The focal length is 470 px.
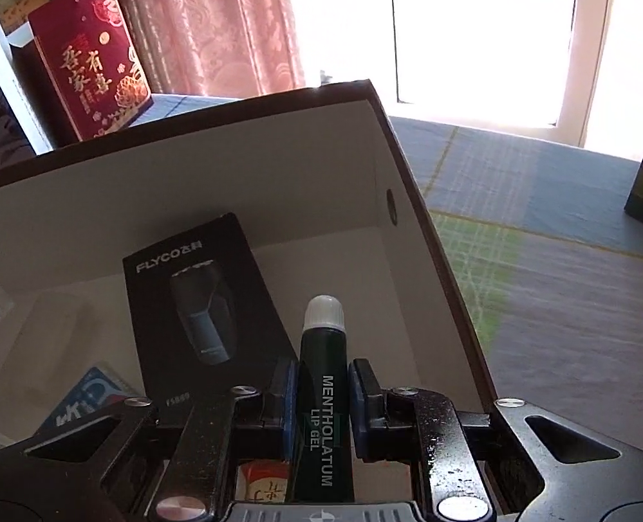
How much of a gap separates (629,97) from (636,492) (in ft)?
5.00

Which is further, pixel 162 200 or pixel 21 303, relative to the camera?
pixel 21 303

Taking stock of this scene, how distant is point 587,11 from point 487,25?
31.4 centimetres

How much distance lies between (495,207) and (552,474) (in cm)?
29.9

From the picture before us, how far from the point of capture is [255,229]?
12.44 inches

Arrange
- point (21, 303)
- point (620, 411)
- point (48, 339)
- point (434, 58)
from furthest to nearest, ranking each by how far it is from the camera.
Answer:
point (434, 58) > point (21, 303) > point (48, 339) > point (620, 411)

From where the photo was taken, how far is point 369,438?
0.10 metres

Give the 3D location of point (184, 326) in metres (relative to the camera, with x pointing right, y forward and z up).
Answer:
(-0.073, 0.247, -0.035)

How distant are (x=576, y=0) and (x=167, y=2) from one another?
119.6cm

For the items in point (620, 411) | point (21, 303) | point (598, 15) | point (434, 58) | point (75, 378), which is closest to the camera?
point (620, 411)

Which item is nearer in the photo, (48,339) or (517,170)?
(48,339)

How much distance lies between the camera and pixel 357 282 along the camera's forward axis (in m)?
0.30

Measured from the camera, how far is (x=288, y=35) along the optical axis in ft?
4.17

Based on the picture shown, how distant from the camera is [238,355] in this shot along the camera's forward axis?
0.23 meters

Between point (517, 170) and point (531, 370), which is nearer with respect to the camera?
point (531, 370)

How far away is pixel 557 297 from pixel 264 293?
0.18 m

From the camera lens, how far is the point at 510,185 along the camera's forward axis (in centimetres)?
34.9

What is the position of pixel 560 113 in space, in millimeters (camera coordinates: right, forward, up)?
(773, 1371, 476)

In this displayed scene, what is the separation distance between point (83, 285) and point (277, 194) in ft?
0.54

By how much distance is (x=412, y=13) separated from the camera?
4.285 feet

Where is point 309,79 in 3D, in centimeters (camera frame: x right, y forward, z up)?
(-3.7, 140.0, 55.5)

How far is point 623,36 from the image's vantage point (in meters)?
1.06

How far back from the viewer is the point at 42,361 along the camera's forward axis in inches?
11.43
